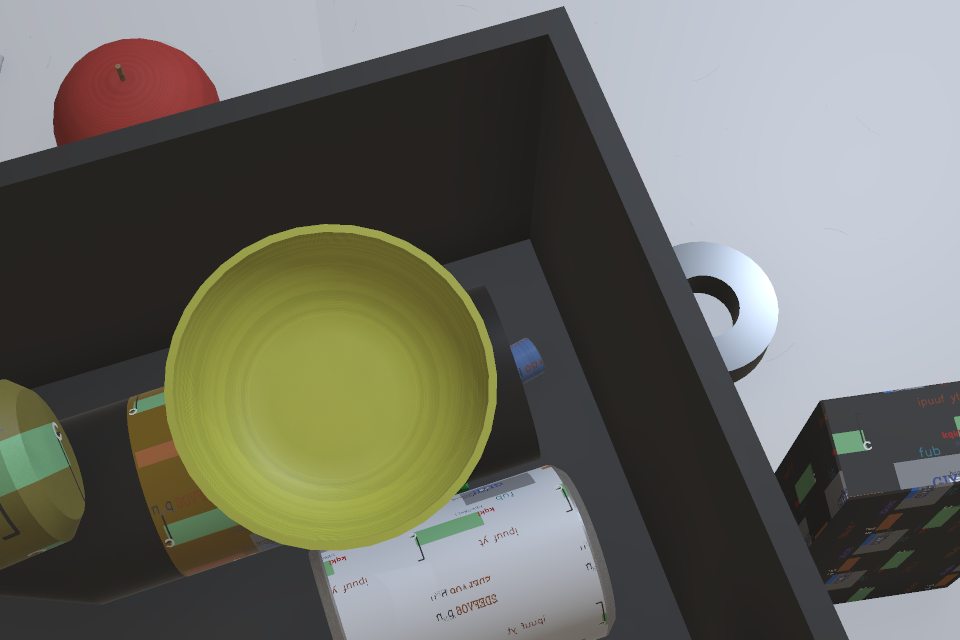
Looking at the bowl located at (330, 387) and the box located at (879, 491), what sits nearer the lens is the box.
In the comparison between pixel (609, 427) and the can located at (478, 571), the closer to the camera is the can located at (478, 571).
The depth of pixel (896, 629) is 62.0 centimeters.
Out of pixel (529, 528) and pixel (528, 464), closest to the camera is pixel (529, 528).
Seen from the camera, pixel (667, 313) lies at a depth of 49.9 centimeters.
